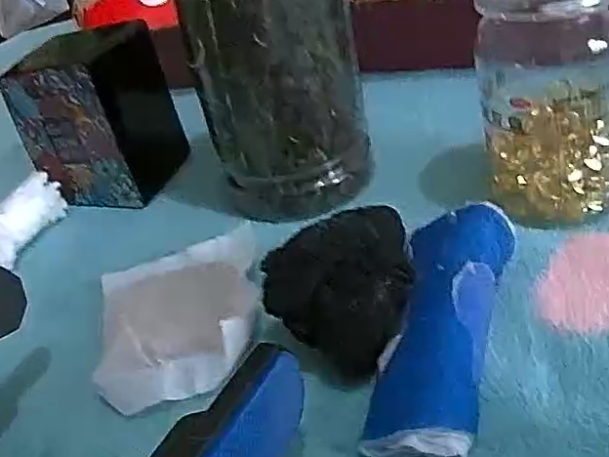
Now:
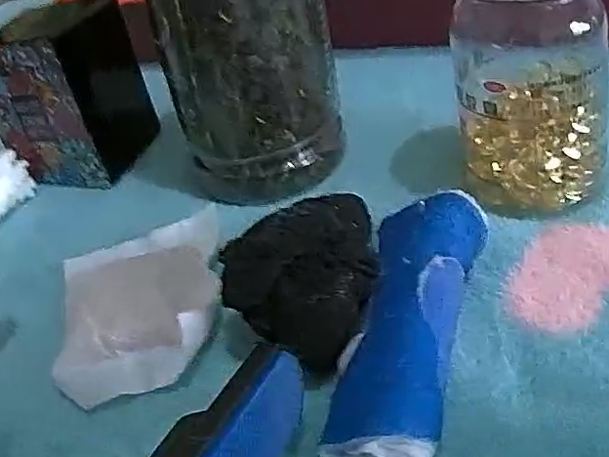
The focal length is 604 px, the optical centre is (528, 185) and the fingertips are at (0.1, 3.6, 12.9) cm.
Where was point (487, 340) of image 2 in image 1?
[517, 340]
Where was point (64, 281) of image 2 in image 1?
[103, 296]
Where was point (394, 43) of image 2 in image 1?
[414, 67]
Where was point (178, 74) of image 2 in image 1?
[212, 96]
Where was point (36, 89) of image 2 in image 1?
[68, 111]
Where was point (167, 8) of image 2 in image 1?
[202, 32]
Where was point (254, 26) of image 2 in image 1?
[286, 49]
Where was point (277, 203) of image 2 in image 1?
[313, 218]
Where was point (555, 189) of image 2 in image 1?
[578, 200]
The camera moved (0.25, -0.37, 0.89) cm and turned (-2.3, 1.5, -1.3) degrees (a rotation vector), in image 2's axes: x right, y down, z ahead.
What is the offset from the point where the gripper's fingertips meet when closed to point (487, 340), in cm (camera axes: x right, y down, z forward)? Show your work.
Match in image 1: (517, 340)
Lens distortion: small
Without the rotation = (517, 340) rotated by (2.3, -1.5, 1.3) degrees = (498, 314)
Parallax in y = 314 − 340 = -26 px
Pixels from centre = 314 − 185 = 129 px
Depth = (focal length × move down − pixels from centre × move ahead) / parallax = (604 × (-0.37) − 129 × 0.89) / (-26) = (-223.48 − 114.81) / (-26) = -338.29 / (-26) = 13.0 cm
Right of the camera = (x − centre x) × depth / focal length = (487 − 528) × 13.0 / 604 = -0.9 cm
Down from the camera = (y − centre y) × depth / focal length = (340 − 185) × 13.0 / 604 = 3.3 cm
From the fingertips = (right, down, depth) − fingertips = (-0.9, 3.3, 13.0) − (0.1, 3.6, 12.9) = (-1.0, -0.3, 0.1) cm
Between the fingers? yes
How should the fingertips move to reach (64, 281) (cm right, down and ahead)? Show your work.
Match in image 1: (103, 296)
Lens distortion: too large to triangulate
Depth by eye ≈ 14.4 cm
Right of the camera ≈ -14.3 cm
Down from the camera ≈ 3.0 cm
From the fingertips = (right, down, depth) − fingertips = (-14.3, 3.0, 14.4) − (0.1, 3.6, 12.9) = (-14.4, -0.6, 1.5) cm
Between the fingers? no
